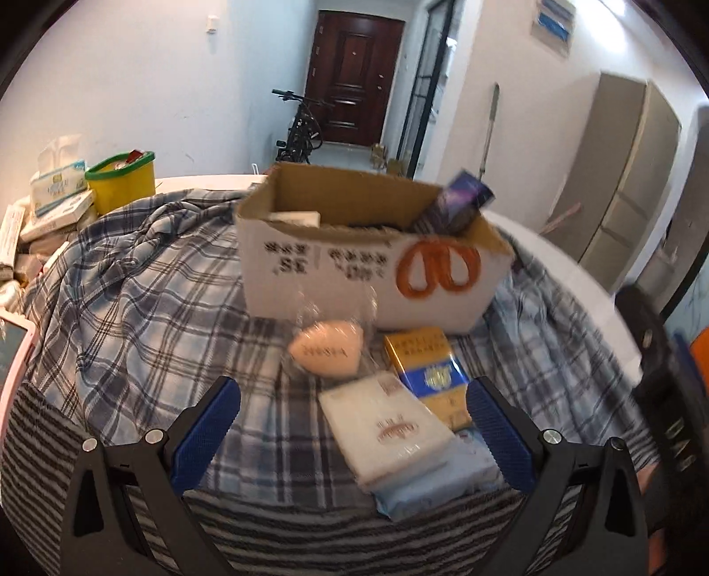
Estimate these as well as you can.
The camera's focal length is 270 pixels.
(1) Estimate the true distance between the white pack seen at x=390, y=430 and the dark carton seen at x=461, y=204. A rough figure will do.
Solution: The distance is about 21 centimetres.
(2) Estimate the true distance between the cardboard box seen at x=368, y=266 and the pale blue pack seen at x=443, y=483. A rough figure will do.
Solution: The distance is about 15 centimetres.
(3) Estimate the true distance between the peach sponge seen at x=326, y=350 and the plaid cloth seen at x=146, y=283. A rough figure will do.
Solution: The distance is about 22 centimetres.
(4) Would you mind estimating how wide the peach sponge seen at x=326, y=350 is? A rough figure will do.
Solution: Maybe 5 centimetres.
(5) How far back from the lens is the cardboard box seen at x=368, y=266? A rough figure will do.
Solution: Depth: 19 centimetres.
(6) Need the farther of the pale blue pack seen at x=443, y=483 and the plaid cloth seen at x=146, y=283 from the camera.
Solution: My answer is the plaid cloth.
